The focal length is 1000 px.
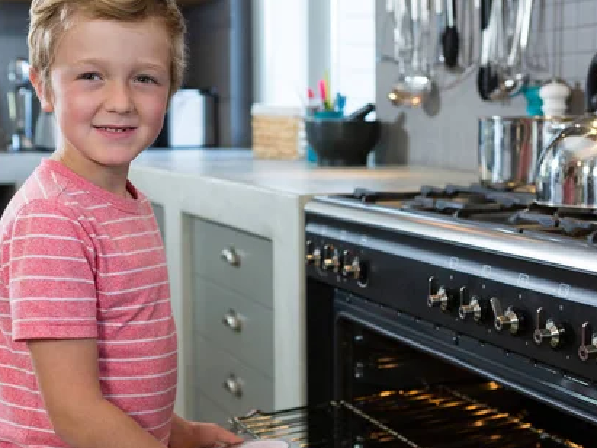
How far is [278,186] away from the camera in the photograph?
1.87 m

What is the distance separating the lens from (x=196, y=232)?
2.29 metres

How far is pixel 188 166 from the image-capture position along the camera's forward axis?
2525 mm

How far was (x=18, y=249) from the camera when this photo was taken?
36.4 inches

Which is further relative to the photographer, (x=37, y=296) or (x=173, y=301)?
(x=173, y=301)

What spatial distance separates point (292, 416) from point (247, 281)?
0.39 m

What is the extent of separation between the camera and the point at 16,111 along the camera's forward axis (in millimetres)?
3452

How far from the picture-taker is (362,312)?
5.02 ft

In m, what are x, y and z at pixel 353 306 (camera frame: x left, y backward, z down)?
(-0.09, -1.56, 0.13)

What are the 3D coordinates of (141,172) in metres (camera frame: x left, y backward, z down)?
(0.41, -2.61, -0.14)

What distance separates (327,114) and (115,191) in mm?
1566

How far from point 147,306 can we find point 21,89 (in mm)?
2576

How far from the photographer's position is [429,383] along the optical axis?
1637 millimetres

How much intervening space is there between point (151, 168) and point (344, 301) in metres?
1.09

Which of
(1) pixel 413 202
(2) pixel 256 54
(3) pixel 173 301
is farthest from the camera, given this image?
(2) pixel 256 54

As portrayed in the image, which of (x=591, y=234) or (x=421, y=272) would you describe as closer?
(x=591, y=234)

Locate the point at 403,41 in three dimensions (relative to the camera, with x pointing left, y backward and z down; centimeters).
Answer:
(-25, -244, -44)

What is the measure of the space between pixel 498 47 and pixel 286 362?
82cm

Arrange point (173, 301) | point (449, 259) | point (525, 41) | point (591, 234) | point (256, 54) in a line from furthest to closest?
point (256, 54) > point (173, 301) > point (525, 41) > point (449, 259) > point (591, 234)

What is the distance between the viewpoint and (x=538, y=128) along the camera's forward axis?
1.74 meters

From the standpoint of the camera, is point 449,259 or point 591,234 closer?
point 591,234

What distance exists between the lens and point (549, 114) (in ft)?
5.94

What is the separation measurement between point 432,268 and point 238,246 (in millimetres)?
775
